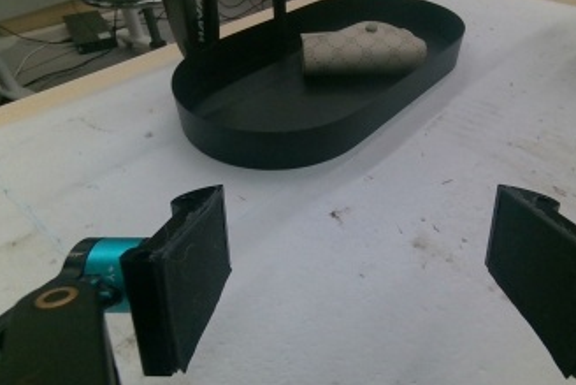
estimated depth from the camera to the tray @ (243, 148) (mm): 242
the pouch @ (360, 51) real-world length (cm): 11
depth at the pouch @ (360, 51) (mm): 324
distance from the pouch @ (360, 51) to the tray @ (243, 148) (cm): 15
